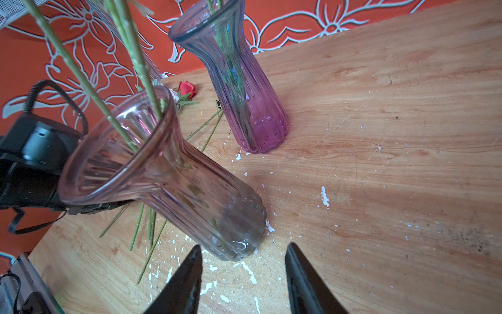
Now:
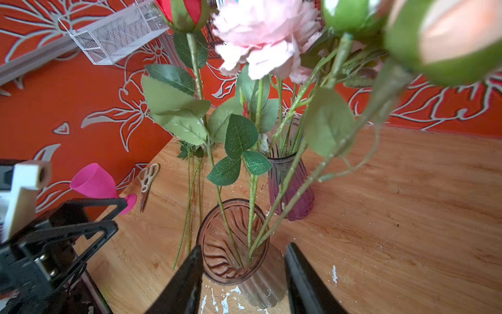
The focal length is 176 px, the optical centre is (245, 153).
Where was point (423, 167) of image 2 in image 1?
[417, 48]
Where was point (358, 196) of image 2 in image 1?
[343, 104]
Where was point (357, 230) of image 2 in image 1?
[346, 140]
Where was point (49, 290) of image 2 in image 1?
out of view
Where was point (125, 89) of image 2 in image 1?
[55, 65]
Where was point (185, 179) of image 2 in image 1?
hidden
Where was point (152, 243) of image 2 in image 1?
[111, 228]
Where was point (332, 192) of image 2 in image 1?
[310, 110]
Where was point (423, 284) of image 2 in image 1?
[443, 171]
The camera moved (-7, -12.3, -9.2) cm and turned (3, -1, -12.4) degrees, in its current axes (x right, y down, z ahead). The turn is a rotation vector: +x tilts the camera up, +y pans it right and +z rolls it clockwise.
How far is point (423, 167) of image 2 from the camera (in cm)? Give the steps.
In image 1: (417, 48)
Lens distortion: small, but non-square pixels can throw off triangulation
Depth ≈ 41.7 cm
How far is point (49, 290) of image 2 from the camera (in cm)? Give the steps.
In image 1: out of view, so can't triangulate
Depth ≈ 20.7 cm
